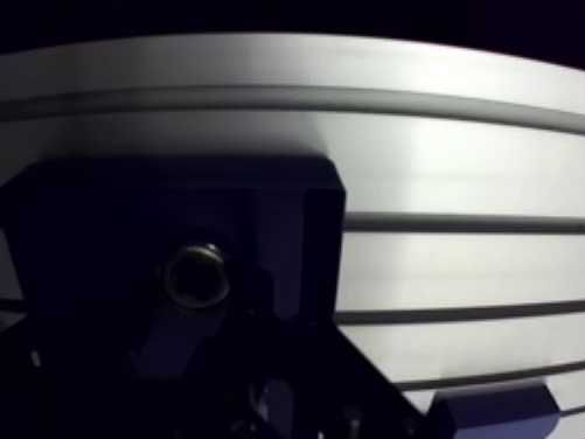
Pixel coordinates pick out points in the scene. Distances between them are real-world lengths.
direct distance the spot at pixel (447, 159)–the spot at pixel (429, 47): 1.8 inches.
the spot at pixel (256, 77)–the spot at pixel (566, 70) distance: 5.1 inches.
the spot at pixel (256, 77) depth estimate: 6.1 inches.
the spot at pixel (255, 50) depth (from camera): 5.9 inches.
